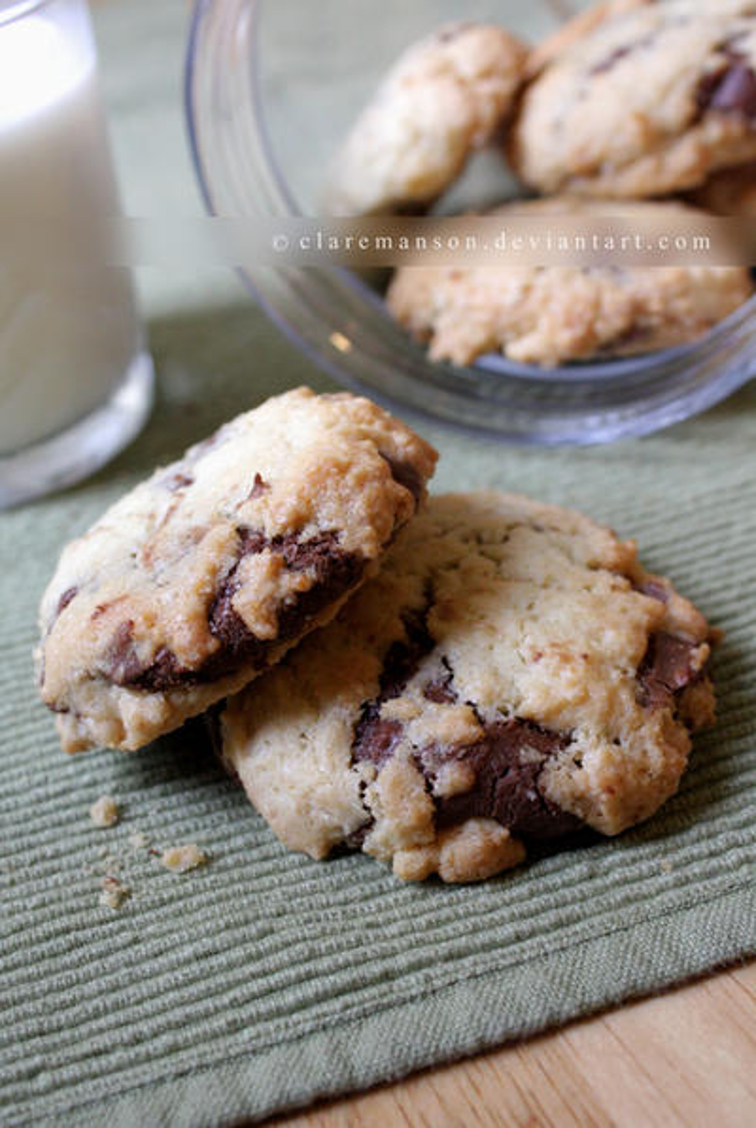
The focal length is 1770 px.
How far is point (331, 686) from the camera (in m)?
0.27
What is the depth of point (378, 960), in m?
0.26
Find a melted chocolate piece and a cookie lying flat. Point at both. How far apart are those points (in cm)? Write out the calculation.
Melted chocolate piece: pixel (233, 626), depth ≈ 25.4 cm
Cookie lying flat: pixel (479, 698), depth ≈ 26.6 cm
Gap across the image ≈ 3.8 cm
Depth gap = 26.6 − 25.4 = 1.2 cm
Total distance = √(gap across the image² + depth gap²) = √(3.8² + 1.2²) = 4.0 cm
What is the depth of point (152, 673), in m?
0.26
